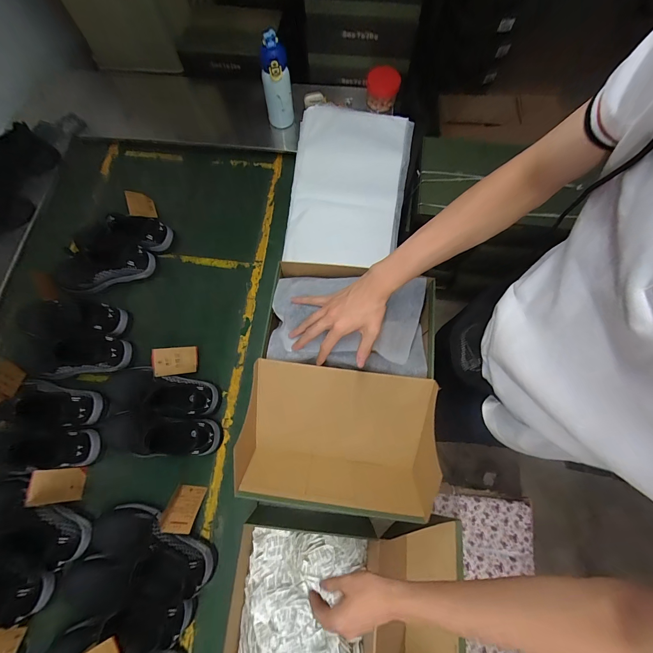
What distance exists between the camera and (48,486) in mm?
688

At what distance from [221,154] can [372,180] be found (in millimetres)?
502

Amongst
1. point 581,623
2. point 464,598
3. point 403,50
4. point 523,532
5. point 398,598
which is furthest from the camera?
point 403,50

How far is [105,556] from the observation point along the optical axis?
0.680 m

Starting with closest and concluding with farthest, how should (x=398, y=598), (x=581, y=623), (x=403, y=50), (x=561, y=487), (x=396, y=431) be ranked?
(x=581, y=623)
(x=398, y=598)
(x=396, y=431)
(x=403, y=50)
(x=561, y=487)

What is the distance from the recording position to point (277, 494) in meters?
0.512

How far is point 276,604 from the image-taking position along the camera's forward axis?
61.4cm

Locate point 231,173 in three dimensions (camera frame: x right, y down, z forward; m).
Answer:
(-0.317, -0.510, 1.014)

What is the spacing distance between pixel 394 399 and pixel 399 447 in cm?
8.4

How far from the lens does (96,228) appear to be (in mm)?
875

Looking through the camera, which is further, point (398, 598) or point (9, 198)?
point (9, 198)

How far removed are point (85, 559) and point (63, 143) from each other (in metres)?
1.231

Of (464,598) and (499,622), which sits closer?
(499,622)

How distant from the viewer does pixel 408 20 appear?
2.894 ft

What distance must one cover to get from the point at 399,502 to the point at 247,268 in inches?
27.90

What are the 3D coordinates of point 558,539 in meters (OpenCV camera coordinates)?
(0.962, 0.881, 1.264)

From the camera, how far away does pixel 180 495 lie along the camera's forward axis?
0.719 meters

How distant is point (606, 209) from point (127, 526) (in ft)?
3.259

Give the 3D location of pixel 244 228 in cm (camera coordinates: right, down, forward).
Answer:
(-29.3, -34.9, 108.9)

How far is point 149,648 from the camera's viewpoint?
565mm

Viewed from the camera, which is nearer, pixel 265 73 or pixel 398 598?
pixel 398 598

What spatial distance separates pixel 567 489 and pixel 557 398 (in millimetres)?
1380

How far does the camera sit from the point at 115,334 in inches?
31.89
